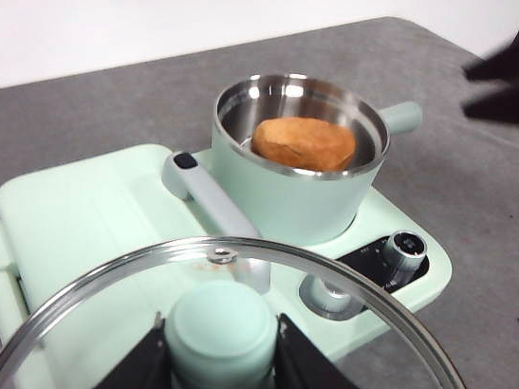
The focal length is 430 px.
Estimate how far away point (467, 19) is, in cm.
112.3
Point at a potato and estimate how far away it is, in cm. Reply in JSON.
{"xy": [305, 142], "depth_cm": 37.3}
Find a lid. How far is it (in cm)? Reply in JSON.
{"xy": [215, 352], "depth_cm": 10.2}
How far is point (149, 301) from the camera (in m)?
0.188
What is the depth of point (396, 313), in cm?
16.7
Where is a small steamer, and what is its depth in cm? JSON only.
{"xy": [301, 190], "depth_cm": 34.3}
